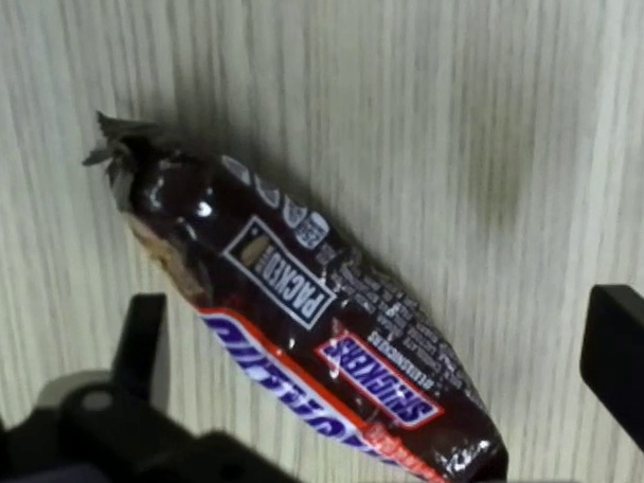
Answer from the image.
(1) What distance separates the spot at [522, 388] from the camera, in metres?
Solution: about 0.216 metres
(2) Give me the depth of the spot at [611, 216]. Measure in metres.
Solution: about 0.195 metres
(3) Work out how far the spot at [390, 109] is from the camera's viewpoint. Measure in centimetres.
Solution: about 17.7 centimetres
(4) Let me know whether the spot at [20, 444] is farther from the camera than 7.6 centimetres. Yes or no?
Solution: yes
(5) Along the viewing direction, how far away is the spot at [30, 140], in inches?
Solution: about 6.8 inches
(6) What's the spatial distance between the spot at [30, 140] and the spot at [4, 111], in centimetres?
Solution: about 0.8 centimetres
